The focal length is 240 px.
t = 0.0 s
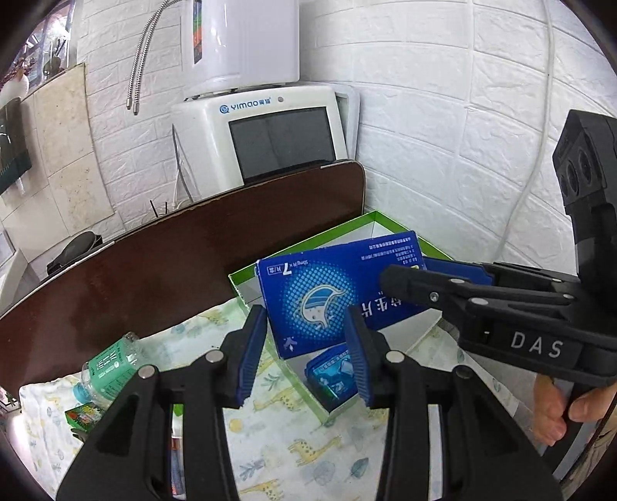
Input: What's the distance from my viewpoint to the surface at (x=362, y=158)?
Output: ~0.377 meters.
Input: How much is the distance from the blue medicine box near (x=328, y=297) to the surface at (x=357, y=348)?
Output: ~0.036 meters.
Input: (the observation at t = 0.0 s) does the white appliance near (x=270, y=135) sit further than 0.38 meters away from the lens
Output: No.
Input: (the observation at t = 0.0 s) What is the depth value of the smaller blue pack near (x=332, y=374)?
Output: ~0.202 meters.
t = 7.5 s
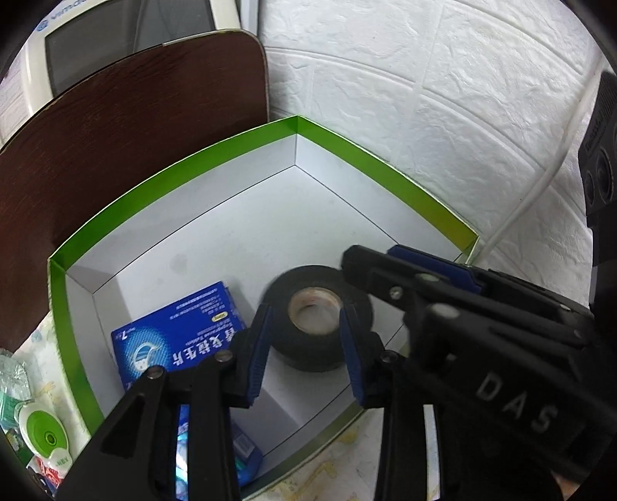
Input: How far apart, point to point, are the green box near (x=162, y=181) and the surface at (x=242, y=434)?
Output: ~0.190 meters.
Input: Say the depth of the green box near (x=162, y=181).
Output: ~0.156 meters.
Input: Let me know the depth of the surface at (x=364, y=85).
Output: ~0.145 meters.
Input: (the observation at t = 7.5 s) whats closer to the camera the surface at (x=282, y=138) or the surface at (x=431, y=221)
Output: The surface at (x=431, y=221).
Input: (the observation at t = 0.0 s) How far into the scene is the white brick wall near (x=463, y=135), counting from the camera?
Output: ~0.219 meters.
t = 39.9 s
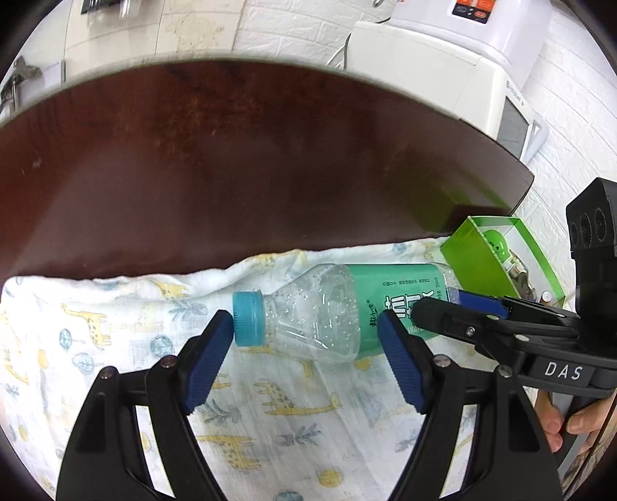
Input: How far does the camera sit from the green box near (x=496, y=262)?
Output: ~0.212 meters.
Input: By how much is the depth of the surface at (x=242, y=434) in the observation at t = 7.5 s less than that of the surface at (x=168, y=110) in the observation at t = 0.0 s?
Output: 0.397 meters.
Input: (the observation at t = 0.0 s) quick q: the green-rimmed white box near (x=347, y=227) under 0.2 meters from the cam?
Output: No.
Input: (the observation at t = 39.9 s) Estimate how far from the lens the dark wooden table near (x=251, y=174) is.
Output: ~0.125 meters.
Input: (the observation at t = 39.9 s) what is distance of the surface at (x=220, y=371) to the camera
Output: ~0.144 meters.
